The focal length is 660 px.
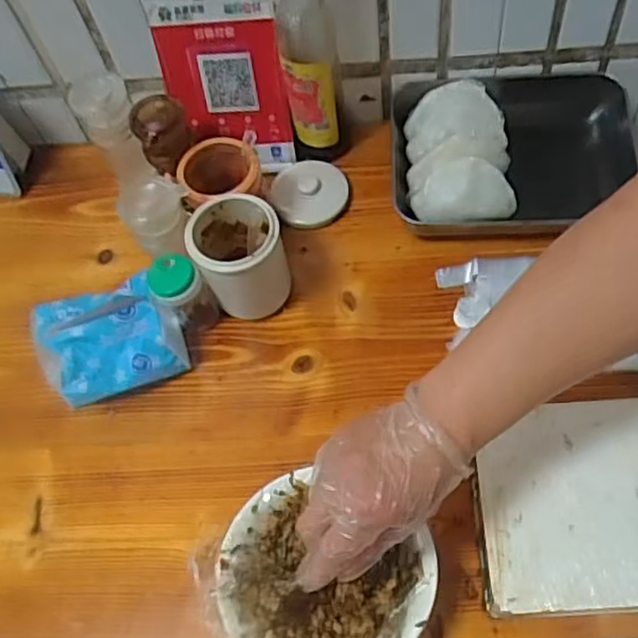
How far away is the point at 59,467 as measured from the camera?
0.637 metres

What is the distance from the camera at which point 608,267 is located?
0.368m

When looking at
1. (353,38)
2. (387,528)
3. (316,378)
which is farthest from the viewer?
(353,38)

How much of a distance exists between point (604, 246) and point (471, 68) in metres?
0.443

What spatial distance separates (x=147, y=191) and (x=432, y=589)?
433mm

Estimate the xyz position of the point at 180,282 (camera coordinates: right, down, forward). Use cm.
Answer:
(-12.8, -2.9, 65.4)

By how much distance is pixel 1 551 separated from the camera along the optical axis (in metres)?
0.601

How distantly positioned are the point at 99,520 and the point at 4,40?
49.3 cm

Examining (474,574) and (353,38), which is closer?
(474,574)

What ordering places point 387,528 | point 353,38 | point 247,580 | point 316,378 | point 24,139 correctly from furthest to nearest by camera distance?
point 24,139 → point 353,38 → point 316,378 → point 247,580 → point 387,528

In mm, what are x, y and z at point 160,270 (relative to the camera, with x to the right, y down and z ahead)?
(-145, -40, 652)

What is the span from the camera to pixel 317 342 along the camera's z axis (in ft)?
2.216

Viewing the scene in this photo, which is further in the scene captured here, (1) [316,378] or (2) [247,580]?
(1) [316,378]

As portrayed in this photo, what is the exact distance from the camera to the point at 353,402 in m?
0.635

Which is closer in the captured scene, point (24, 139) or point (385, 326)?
point (385, 326)

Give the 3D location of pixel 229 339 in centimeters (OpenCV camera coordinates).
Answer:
(-8.9, 2.6, 69.0)

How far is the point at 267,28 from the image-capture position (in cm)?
70.4

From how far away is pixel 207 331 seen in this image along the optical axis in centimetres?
69.5

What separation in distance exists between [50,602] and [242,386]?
0.848ft

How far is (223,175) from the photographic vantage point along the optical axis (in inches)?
28.39

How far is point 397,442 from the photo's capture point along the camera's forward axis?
1.384 feet

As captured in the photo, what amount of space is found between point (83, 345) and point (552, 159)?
0.555 metres

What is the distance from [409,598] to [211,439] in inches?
9.90
